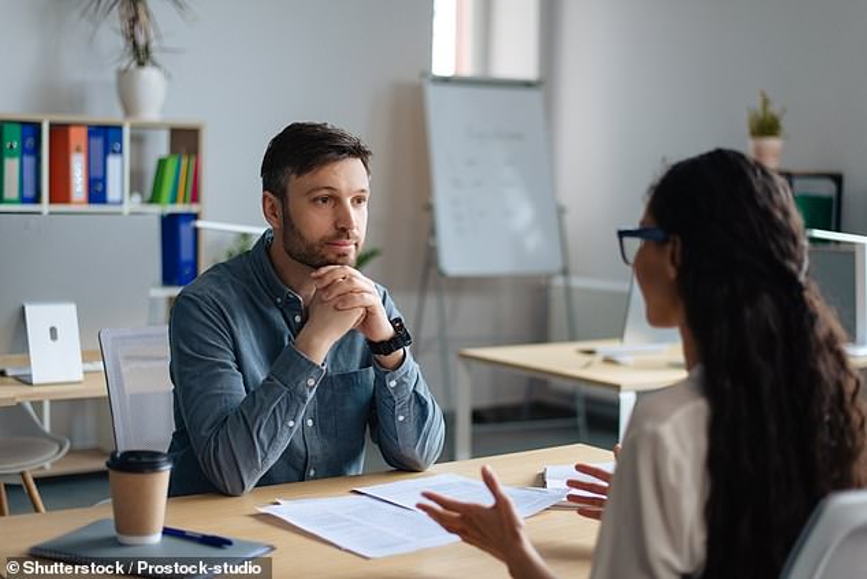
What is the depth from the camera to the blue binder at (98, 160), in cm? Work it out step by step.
Edge pixels: (97, 126), (96, 203)
True size across the view ≈ 31.1 cm
Size in pixels = √((97 − 96)² + (203 − 126)²) = 77 px
Focal length ≈ 1270 px
Depth = focal length × true size ÷ size in pixels = 1270 × 31.1 ÷ 77 = 512.9 cm
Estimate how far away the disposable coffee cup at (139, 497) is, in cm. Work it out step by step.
Edge pixels: (139, 450), (139, 545)
True size across the view ≈ 12.7 cm
Size in pixels = 545 − 450 = 95 px
Depth = focal length × true size ÷ size in pixels = 1270 × 12.7 ÷ 95 = 169.8 cm
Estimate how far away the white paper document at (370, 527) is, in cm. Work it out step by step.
Edge pixels: (260, 509), (457, 539)
True size across the view ≈ 29.7 cm
Size in pixels = √((457 − 260)² + (539 − 509)²) = 199 px
Depth = focal length × true size ÷ size in pixels = 1270 × 29.7 ÷ 199 = 189.5 cm
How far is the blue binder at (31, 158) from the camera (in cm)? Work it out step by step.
Edge pixels: (30, 122), (30, 203)
True size across the view ≈ 31.9 cm
Size in pixels = 203 − 122 = 81 px
Depth = focal length × true size ÷ size in pixels = 1270 × 31.9 ÷ 81 = 500.2 cm
